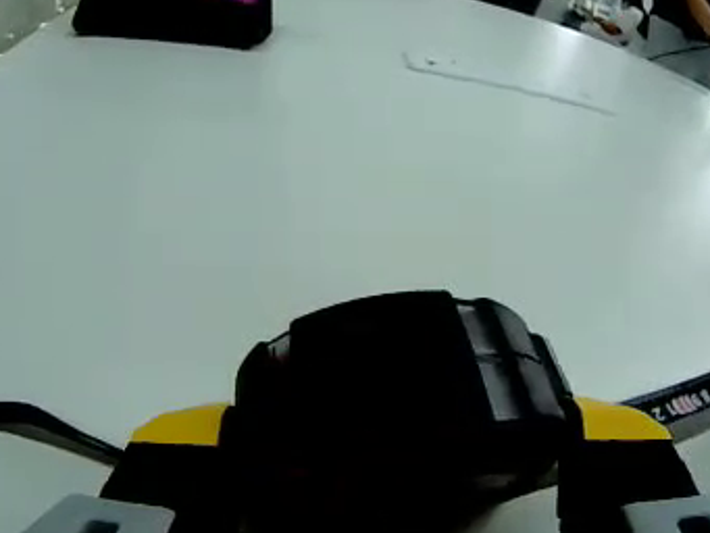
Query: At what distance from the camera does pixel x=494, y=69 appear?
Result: 50.9 cm
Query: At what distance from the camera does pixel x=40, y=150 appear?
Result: 23.6 cm
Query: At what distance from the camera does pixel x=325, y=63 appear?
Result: 40.8 cm
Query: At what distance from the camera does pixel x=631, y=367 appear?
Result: 19.9 cm
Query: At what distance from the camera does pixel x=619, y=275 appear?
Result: 25.2 cm
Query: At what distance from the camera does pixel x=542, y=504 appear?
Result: 14.4 cm
